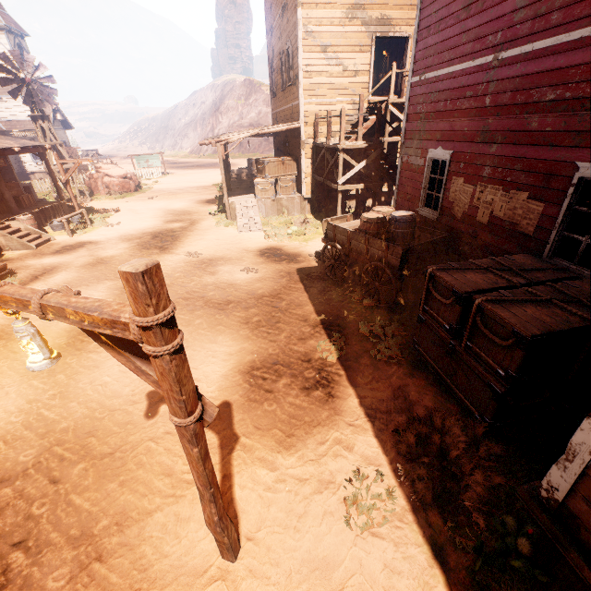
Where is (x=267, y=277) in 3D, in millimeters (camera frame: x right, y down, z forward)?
(-875, -559, 9180)

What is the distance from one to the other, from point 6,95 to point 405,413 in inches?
1789

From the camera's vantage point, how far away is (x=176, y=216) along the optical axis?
53.4 feet

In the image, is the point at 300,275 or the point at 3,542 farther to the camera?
the point at 300,275

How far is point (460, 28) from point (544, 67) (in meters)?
2.65

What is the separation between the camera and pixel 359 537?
329cm

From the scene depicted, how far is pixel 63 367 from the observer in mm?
5934

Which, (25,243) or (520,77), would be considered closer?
(520,77)

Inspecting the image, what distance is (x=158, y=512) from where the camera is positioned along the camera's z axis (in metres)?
3.58

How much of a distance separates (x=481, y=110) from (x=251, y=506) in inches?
325

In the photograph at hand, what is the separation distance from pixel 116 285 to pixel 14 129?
1427 inches

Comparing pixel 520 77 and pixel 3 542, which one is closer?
pixel 3 542

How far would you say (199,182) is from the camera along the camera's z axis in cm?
2700

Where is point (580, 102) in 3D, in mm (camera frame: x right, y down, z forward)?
(4289, -2899, 4449)

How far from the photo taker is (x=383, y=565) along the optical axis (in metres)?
3.06

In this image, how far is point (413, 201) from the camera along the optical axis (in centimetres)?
901

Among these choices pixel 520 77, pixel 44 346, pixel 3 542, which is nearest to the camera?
pixel 44 346

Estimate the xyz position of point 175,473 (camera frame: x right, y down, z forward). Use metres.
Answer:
(-1.62, 2.41, 4.01)

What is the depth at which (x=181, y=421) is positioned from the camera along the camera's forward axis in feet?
6.61

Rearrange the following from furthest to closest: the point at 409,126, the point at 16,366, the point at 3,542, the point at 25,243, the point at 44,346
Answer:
the point at 25,243 → the point at 409,126 → the point at 16,366 → the point at 3,542 → the point at 44,346

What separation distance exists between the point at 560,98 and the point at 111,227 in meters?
16.8

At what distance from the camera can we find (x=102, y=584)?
304 cm

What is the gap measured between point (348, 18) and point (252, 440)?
1563 centimetres
